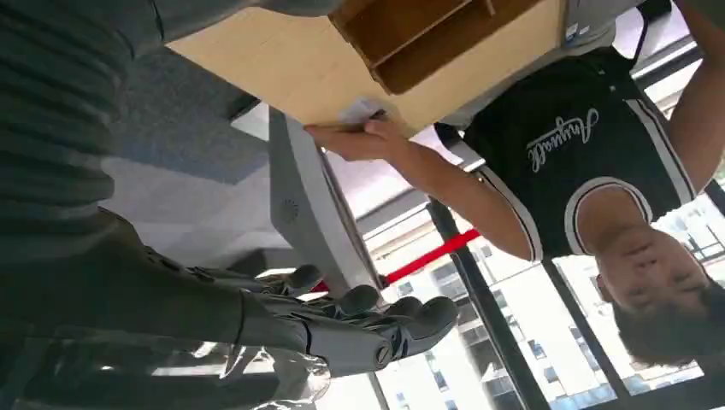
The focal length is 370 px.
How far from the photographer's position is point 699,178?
2.639 feet

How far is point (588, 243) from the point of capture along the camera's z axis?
832 millimetres

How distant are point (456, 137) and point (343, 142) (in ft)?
1.758

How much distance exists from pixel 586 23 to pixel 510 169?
15.13 inches

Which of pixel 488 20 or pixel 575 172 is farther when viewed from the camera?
pixel 575 172

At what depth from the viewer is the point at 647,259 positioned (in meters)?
0.704

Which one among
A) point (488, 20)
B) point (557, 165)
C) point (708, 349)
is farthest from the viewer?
point (557, 165)

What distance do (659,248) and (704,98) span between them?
1.174 feet

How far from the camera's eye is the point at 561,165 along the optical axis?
0.875 meters

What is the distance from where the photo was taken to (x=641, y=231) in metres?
0.732

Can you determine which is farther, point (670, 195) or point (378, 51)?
point (670, 195)

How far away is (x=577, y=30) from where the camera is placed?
602 mm

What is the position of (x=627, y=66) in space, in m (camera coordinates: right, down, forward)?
(0.693, -0.371, 0.960)

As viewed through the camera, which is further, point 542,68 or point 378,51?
point 542,68

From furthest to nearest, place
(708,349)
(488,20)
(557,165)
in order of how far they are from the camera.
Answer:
(557,165)
(708,349)
(488,20)

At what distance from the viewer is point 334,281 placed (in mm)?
1327

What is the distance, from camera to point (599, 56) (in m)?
0.939

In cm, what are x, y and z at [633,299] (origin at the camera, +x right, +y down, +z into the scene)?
(53.1, 18.0, 71.7)

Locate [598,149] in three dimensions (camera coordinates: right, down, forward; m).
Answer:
(0.548, -0.137, 0.856)

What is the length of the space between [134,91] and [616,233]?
60.53 inches

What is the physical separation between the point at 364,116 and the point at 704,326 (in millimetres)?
714

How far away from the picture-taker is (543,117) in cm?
89.9

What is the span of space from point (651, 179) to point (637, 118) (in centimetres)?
14.9
